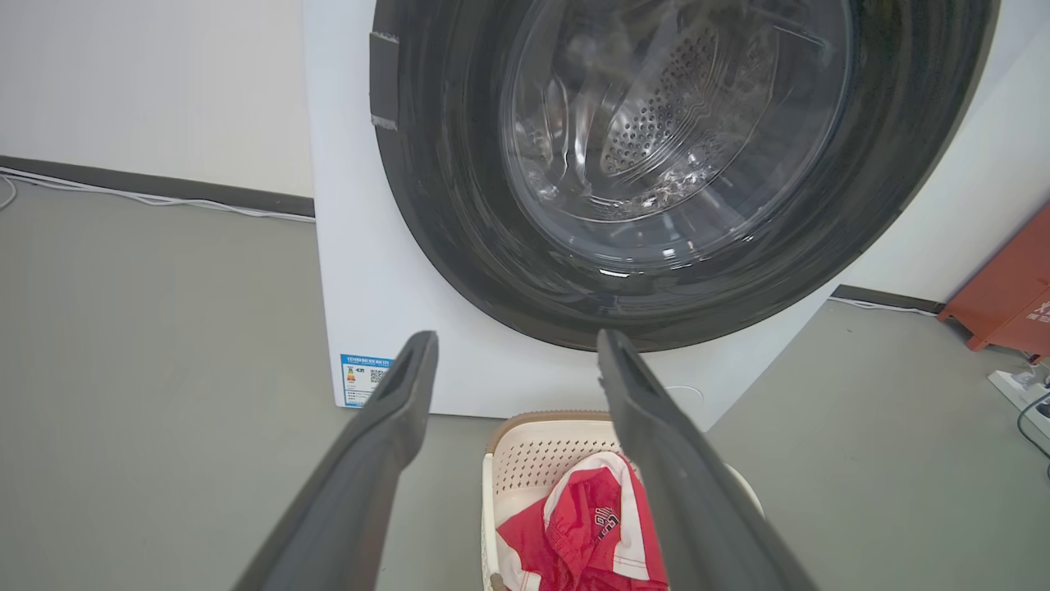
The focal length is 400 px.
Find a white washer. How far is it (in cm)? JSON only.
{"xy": [509, 374], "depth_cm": 54.7}
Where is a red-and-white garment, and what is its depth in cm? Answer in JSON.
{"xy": [577, 544], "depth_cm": 44.3}
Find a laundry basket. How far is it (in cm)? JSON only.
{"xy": [541, 442], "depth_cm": 51.3}
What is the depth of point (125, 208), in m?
0.87
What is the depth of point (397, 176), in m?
0.35
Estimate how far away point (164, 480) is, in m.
0.47
